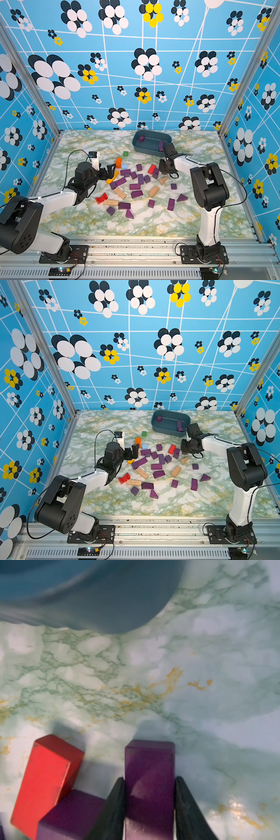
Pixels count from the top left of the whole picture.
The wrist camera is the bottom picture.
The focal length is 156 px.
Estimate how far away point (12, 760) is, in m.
0.125
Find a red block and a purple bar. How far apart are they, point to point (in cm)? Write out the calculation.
Red block: pixel (47, 778), depth ≈ 10.1 cm
Purple bar: pixel (149, 761), depth ≈ 8.6 cm
Gap in the image plane ≈ 6.8 cm
Depth gap = 10.1 - 8.6 = 1.5 cm
Distance = √(gap in the image plane² + depth gap²) = √(6.8² + 1.5²) = 7.0 cm
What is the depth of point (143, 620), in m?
0.085
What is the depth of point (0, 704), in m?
0.125
